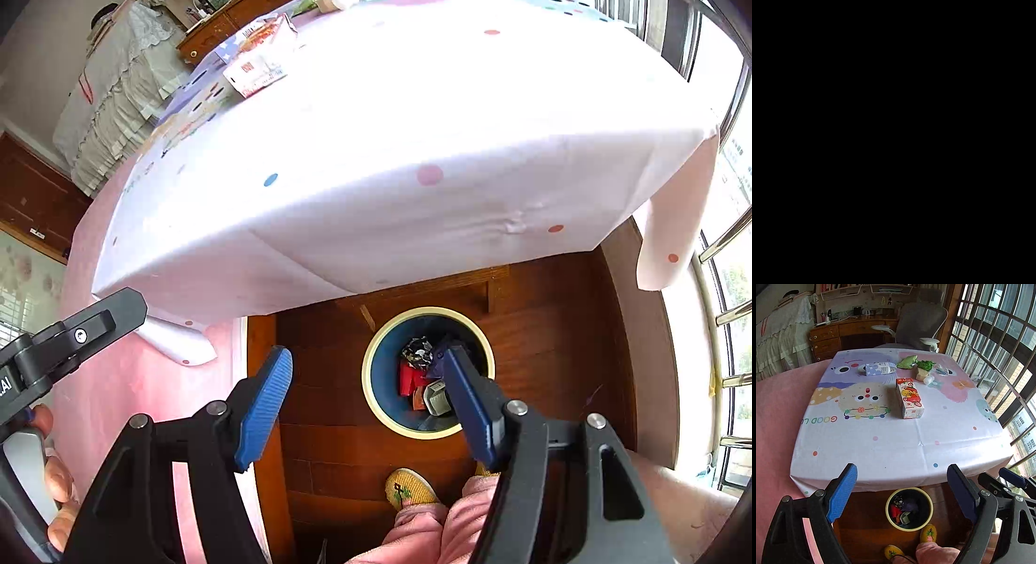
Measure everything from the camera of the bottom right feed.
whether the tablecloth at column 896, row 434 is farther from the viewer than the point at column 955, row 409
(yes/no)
no
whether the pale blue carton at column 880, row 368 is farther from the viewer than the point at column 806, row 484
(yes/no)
yes
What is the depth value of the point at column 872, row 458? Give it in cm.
It's roughly 29 cm from the lens.
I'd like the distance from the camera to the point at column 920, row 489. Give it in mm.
It's about 666 mm away.
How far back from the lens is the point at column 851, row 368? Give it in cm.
The depth is 50 cm.
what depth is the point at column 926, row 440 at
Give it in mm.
That's 324 mm.
